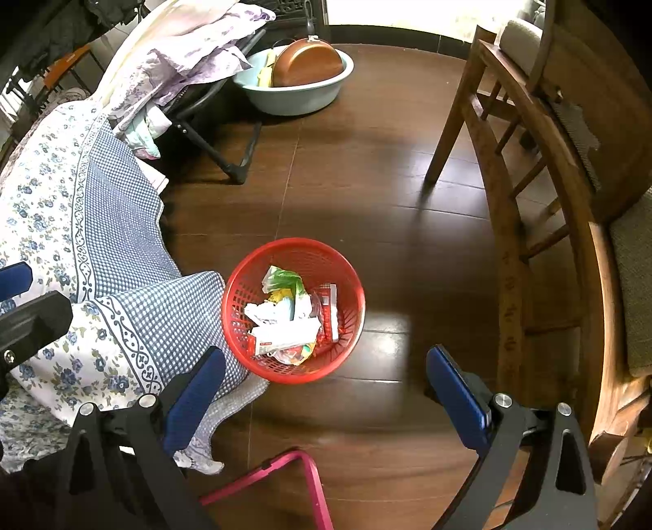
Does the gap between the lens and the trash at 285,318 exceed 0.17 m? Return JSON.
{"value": true}
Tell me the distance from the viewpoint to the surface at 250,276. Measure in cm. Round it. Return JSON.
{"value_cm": 39}
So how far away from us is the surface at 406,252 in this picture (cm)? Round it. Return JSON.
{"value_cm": 54}
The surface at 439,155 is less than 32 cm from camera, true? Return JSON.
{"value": false}
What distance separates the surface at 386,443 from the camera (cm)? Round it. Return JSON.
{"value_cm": 43}
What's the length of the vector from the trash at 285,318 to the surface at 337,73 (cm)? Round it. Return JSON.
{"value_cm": 73}
